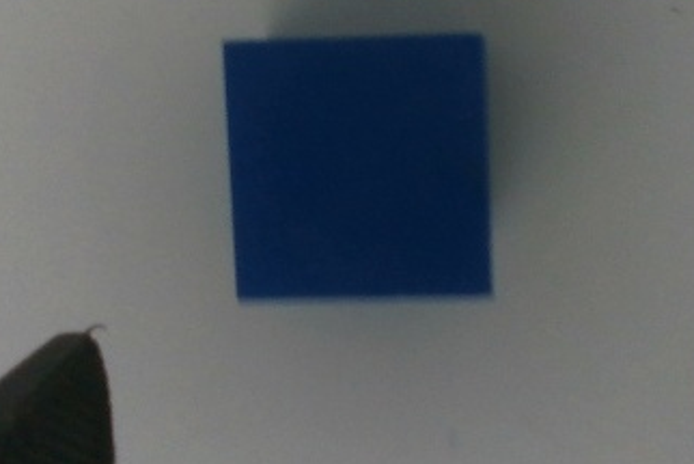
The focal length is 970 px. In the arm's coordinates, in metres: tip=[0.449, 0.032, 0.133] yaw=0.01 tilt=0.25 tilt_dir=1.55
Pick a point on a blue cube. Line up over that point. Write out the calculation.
Blue cube: at (356, 167)
Spot straight below the gripper: (392, 271)
Gap right in the image ≈ -0.006 m
Gap up in the image ≈ 0.020 m
Image right, in the arm's axes = (cos(yaw), sin(yaw)) = (cos(0.01), sin(0.01)) = (1.000, 0.010)
Image up, in the arm's axes = (-sin(yaw), cos(yaw)) = (-0.010, 1.000)
Move = gap right · image right + gap up · image up = -0.006 · (1.000, 0.010) + 0.020 · (-0.010, 1.000) = (-0.006, 0.020) m
Goal = tip + move = (0.449, 0.032) + (-0.006, 0.020) = (0.443, 0.052) m
Length of the move = √((-0.006)² + 0.020²) = 0.021 m
Lined up before moving (within 0.02 m)? 0.021 ≥ 0.02, so no
